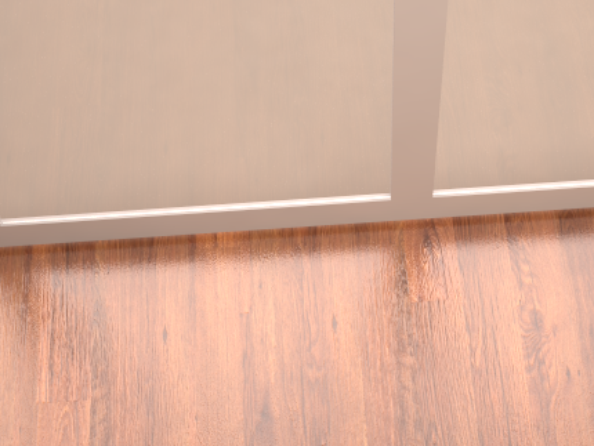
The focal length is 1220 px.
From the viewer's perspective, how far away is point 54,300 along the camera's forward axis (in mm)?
2932

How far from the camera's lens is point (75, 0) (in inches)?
87.5

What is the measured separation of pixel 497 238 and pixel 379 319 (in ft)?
1.19

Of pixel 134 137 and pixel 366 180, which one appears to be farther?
pixel 366 180

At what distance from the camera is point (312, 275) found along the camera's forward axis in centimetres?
292

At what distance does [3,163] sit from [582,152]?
128 centimetres

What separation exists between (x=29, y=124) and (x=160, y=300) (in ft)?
1.89

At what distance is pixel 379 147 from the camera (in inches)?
106

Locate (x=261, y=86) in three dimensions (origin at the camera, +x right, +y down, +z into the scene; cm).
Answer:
(-7, -27, 247)

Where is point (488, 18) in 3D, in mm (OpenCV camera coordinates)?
(362, -386, 2311)

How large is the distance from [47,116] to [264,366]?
2.48 feet

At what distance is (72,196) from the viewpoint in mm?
2808

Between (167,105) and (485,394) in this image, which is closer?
(167,105)

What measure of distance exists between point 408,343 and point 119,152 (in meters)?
0.79

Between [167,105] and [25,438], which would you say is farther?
[25,438]

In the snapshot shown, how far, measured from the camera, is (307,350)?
283 centimetres

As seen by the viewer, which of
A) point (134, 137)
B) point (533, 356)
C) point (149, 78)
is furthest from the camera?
point (533, 356)

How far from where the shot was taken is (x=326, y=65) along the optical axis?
2.42 metres

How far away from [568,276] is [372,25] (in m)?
0.91

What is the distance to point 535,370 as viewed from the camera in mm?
2770

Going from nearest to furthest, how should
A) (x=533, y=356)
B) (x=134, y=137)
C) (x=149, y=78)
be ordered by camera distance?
(x=149, y=78)
(x=134, y=137)
(x=533, y=356)

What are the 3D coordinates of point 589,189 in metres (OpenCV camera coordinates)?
(0.69, -0.08, 2.87)

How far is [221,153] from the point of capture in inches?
106
